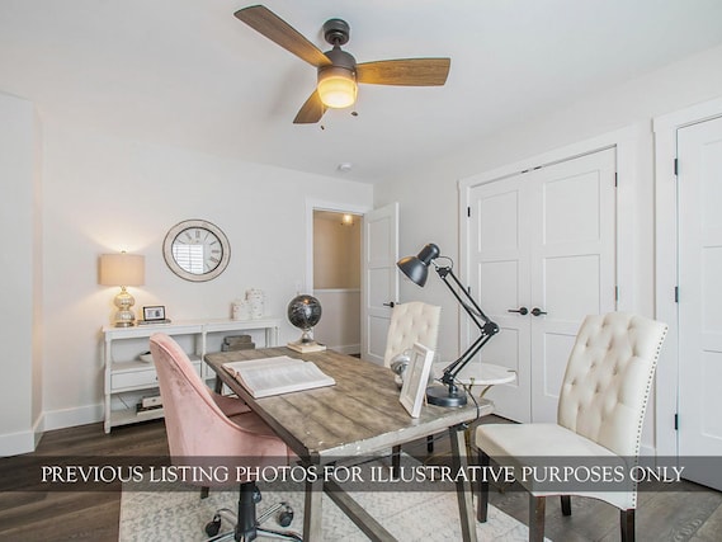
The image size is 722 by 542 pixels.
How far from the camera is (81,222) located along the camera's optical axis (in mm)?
3053

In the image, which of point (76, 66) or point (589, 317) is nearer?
point (589, 317)

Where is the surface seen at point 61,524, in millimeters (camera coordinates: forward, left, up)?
(1735, 1407, -1194)

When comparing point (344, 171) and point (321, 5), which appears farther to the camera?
point (344, 171)

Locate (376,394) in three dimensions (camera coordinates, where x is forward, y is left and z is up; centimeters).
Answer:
(145, -6, -49)

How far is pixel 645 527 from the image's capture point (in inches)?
66.6

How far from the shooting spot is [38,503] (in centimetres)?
191

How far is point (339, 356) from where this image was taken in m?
2.16

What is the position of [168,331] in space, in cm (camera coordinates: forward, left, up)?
(308, 161, -51)

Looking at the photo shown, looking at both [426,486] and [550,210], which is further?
[550,210]

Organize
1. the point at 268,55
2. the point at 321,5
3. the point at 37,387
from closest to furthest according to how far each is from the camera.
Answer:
the point at 321,5 → the point at 268,55 → the point at 37,387

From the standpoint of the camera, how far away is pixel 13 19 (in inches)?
68.6

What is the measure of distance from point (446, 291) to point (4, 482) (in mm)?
3372

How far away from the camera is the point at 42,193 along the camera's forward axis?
2.90 meters

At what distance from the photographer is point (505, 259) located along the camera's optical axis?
305 cm

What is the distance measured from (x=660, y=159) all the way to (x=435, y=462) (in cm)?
231

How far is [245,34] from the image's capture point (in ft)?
6.00

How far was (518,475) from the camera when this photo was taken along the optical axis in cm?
144

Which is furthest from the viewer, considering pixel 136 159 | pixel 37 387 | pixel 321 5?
pixel 136 159

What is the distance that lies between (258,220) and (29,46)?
85.2 inches

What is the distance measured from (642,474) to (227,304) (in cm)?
348

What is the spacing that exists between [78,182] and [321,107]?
2.33 metres

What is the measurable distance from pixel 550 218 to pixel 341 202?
239 cm
